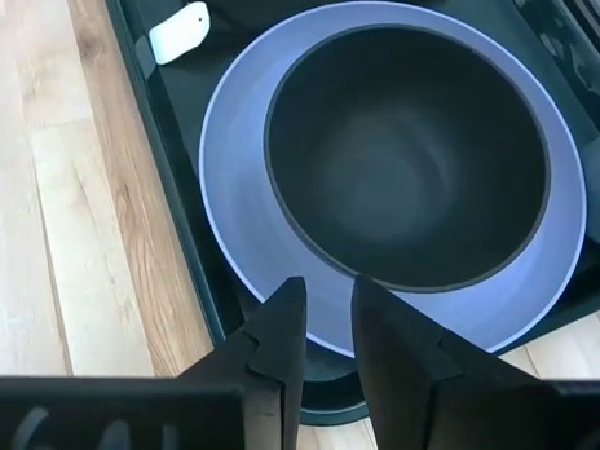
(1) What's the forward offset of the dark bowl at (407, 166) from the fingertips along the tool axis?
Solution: 173 millimetres.
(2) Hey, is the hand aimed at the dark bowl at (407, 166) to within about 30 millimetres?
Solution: No.
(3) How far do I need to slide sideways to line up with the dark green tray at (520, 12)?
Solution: Right: 194 millimetres.
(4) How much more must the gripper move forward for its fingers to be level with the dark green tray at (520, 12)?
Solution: 313 millimetres.
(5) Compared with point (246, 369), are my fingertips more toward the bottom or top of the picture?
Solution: Top.
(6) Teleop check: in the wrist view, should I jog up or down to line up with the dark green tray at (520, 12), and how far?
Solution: Up: 98 millimetres.
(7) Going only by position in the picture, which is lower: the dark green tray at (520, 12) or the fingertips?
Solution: The fingertips.
